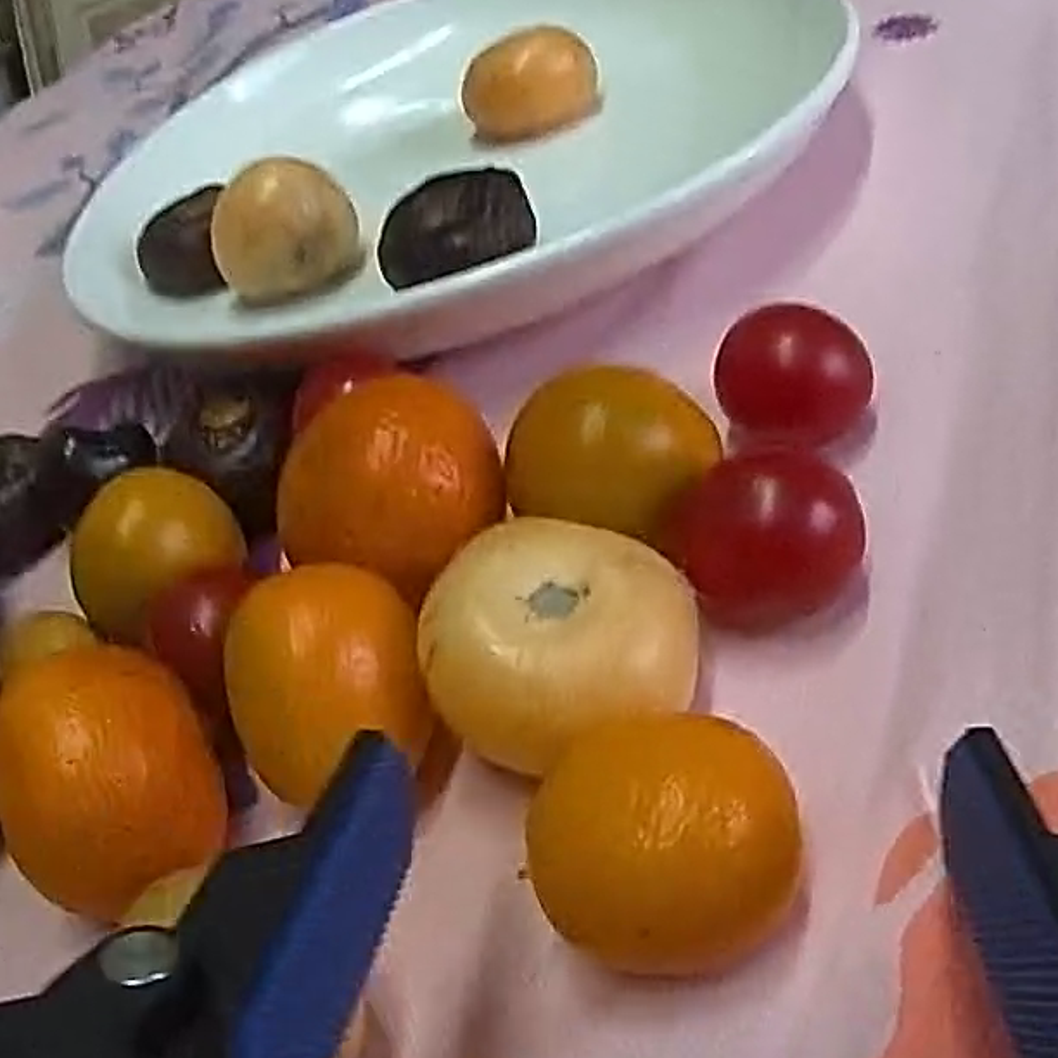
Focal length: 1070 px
Query: The arm nudges the orange at <659, 832> directly toward the tan speckled fruit at <286, 223>. In which image direction does the orange at <659, 832> move, left or right?
Result: Left.
Query: For an observer way out past the orange at <659, 832> and the tan speckled fruit at <286, 223>, facing the camera, which would be the background object, the tan speckled fruit at <286, 223> or the orange at <659, 832>?
Result: The orange.
Query: In a y-up frame laid over the photo, is the y component of the offset vector from the tan speckled fruit at <286, 223> toward the orange at <659, 832> negative or positive?
Result: Negative.
Query: In 'the tan speckled fruit at <286, 223> is ___ the camera than the orange at <659, 832>', which phrase, closer to or farther from, would make the sentence right?
Result: Farther from.
Query: To set a block down between the orange at <659, 832> and the tan speckled fruit at <286, 223> in the image, which side of the orange at <659, 832> should it go on, left or right?
Result: Left.
Query: Rejecting the object shown lower in the frame, which of the tan speckled fruit at <286, 223> or the orange at <659, 832> would be chosen?
Result: The tan speckled fruit.
